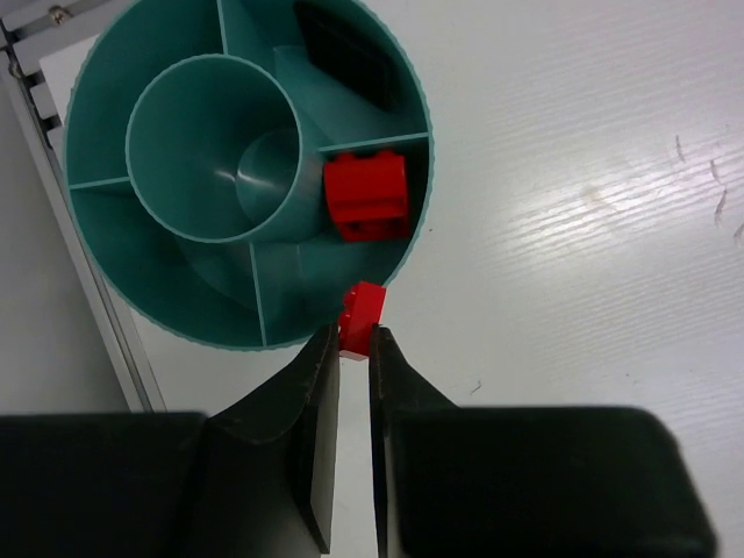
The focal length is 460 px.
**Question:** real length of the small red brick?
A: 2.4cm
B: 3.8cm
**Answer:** A

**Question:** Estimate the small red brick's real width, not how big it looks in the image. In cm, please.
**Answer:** 1.1cm

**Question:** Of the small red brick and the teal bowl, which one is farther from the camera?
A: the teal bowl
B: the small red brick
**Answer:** A

